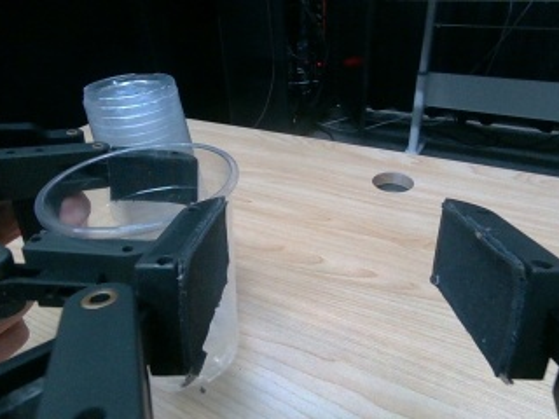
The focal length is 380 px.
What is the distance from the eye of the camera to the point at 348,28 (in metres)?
2.007

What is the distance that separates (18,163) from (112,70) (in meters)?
1.384

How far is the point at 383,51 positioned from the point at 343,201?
191.8 cm

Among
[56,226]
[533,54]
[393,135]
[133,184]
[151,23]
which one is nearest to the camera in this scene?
[56,226]

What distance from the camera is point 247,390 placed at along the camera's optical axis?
0.253 m

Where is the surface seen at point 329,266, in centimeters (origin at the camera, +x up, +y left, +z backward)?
(-5.2, -4.6, -34.6)

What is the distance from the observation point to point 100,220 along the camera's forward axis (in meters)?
0.161

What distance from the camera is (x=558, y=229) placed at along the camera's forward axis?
0.365m

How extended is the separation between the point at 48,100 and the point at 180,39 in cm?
60.1

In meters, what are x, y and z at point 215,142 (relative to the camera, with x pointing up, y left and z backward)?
(0.105, 0.099, -0.596)

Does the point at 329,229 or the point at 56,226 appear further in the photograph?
the point at 329,229

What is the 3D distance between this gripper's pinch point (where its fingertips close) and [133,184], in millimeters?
101

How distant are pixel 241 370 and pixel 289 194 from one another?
232 mm

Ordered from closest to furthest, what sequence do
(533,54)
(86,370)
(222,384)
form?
1. (86,370)
2. (222,384)
3. (533,54)

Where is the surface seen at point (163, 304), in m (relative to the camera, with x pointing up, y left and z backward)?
(-0.018, 0.022, -0.072)

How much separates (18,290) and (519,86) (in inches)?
68.33

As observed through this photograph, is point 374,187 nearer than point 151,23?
Yes

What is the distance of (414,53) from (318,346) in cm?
209.2

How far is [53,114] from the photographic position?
1213 mm

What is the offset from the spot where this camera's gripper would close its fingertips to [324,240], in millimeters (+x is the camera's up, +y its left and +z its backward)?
(-24, -31, -265)

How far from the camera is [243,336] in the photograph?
0.949 feet

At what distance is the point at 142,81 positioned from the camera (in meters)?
0.209

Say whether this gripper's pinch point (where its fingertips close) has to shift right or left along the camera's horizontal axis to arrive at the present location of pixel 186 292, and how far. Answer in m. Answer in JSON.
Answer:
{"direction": "left", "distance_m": 0.031}

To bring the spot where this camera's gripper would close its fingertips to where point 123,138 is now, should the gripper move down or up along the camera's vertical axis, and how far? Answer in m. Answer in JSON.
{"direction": "up", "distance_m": 0.043}

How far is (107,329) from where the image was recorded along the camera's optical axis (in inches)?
2.40

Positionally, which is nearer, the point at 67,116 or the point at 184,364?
the point at 184,364

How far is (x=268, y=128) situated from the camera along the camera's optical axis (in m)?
1.775
